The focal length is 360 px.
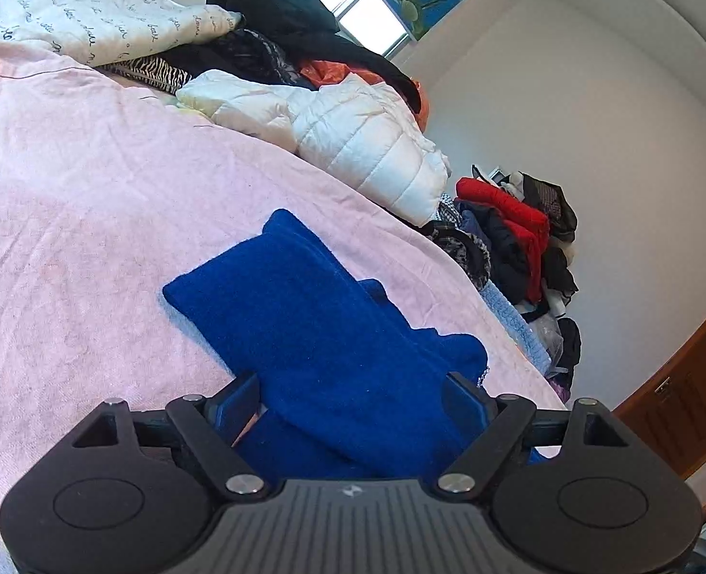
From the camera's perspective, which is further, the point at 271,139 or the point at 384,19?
the point at 384,19

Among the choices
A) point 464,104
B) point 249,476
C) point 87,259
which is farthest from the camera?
point 464,104

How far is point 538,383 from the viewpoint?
53.9 cm

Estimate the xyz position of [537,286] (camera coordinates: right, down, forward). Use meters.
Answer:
(0.920, -0.004, 1.631)

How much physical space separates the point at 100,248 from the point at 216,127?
331mm

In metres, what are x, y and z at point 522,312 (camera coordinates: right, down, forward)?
(0.873, 0.132, 1.709)

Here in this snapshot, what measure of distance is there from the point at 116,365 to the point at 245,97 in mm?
448

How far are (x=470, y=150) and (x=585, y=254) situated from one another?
106.6 centimetres

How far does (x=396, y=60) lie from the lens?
2.107m

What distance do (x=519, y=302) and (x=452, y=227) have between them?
111.2 centimetres

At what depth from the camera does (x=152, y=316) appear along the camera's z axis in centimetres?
13.2

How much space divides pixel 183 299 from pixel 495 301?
83.3 centimetres

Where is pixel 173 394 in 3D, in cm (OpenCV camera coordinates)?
(-6.6, 3.9, 11.7)

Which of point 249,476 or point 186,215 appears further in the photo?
point 186,215

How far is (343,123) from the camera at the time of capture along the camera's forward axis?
52.7cm

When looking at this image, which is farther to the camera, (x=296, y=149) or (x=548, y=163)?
(x=548, y=163)

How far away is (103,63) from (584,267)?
7.827 feet

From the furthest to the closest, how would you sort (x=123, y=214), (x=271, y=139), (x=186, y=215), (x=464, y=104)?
1. (x=464, y=104)
2. (x=271, y=139)
3. (x=186, y=215)
4. (x=123, y=214)

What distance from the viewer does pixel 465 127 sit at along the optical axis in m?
2.349

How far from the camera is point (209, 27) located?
0.516 meters

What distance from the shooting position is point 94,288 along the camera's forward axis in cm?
11.7

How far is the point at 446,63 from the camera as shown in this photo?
2.347 m

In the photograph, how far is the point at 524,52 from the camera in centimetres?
207.7
